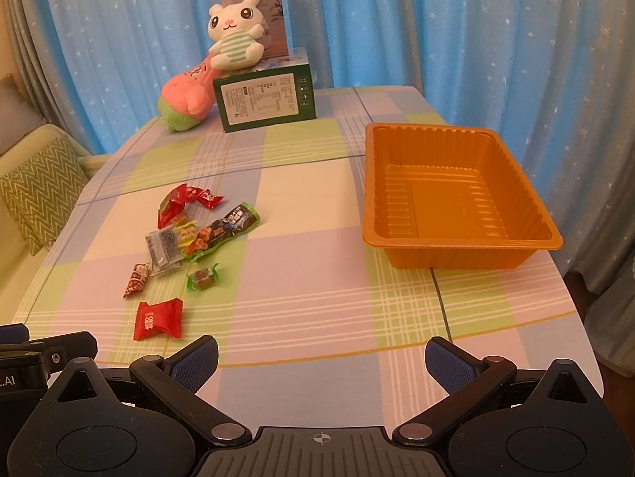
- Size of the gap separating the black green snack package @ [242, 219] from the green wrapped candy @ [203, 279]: 2.3 cm
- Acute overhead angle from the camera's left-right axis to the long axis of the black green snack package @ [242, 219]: 43 deg
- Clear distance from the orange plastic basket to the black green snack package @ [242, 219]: 14.2 cm
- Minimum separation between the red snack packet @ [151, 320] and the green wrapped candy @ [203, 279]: 2.1 cm
